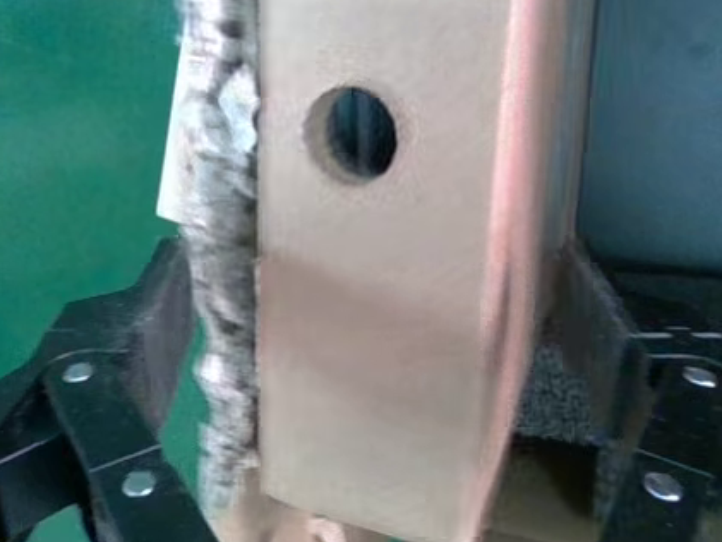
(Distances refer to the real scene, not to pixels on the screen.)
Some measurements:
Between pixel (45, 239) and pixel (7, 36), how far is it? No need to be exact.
14 inches

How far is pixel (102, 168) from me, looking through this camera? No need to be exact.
46 inches

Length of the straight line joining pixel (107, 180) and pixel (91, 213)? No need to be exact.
3 inches

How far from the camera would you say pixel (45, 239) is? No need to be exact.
50 inches

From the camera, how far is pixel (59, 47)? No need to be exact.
44 inches

